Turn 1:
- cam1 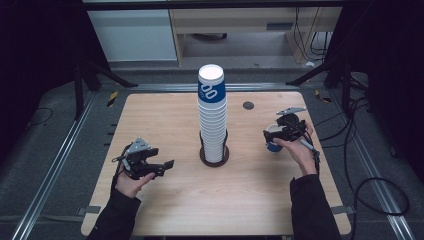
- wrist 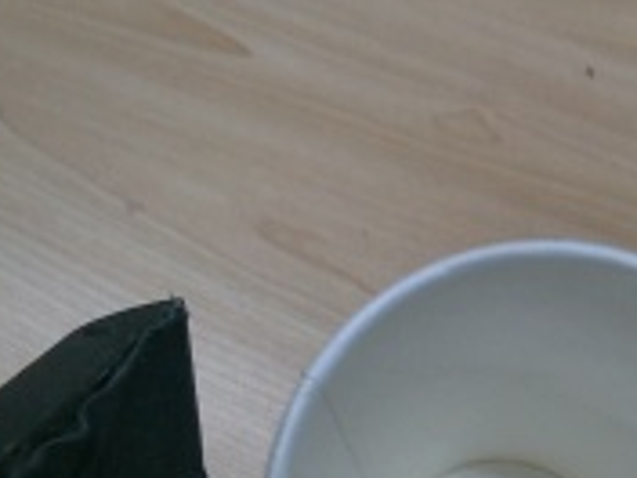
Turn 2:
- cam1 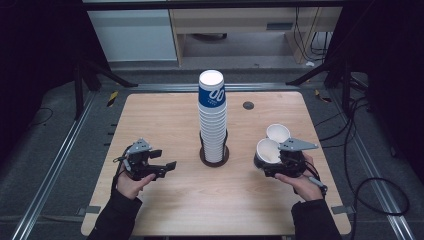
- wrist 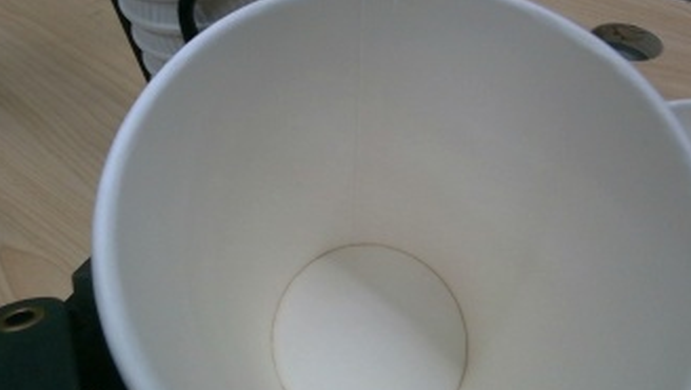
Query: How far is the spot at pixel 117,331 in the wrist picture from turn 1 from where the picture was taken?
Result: 86 millimetres
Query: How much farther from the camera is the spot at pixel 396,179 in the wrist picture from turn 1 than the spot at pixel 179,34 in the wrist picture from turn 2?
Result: 48 millimetres
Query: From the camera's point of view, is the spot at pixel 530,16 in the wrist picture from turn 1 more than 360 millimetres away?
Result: No
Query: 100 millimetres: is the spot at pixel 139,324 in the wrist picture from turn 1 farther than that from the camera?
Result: No
